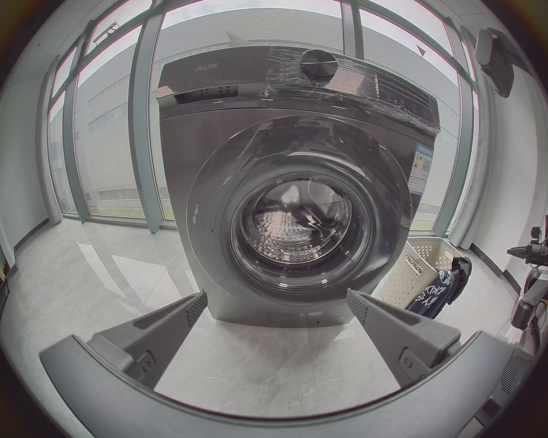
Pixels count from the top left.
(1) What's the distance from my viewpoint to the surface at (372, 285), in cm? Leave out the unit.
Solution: 32.4
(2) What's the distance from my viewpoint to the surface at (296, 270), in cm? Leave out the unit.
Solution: 42.8
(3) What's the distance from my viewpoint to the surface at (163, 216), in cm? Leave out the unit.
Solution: 116.2
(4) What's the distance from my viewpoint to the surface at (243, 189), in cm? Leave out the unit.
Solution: 26.2
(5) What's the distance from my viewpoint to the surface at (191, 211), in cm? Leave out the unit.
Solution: 26.0
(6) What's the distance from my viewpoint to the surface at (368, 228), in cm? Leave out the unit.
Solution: 29.2
